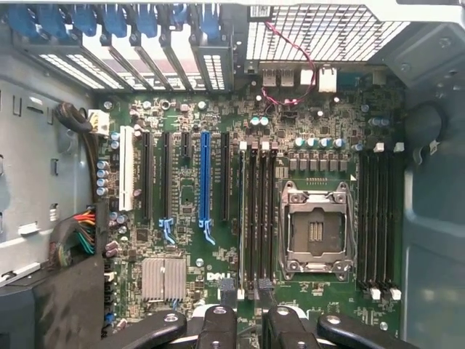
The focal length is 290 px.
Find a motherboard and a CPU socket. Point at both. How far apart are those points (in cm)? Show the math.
Motherboard: pixel (244, 189), depth ≈ 29.5 cm
CPU socket: pixel (315, 219), depth ≈ 29.8 cm
Difference in the image plane ≈ 8.1 cm
Depth difference = 29.8 - 29.5 = 0.3 cm
Total distance = sqrt(difference in the image plane^2 + depth difference^2) = sqrt(8.1^2 + 0.3^2) = 8.1 cm
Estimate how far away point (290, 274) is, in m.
0.299
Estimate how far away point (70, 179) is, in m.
0.268
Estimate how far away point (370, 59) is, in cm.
25.9
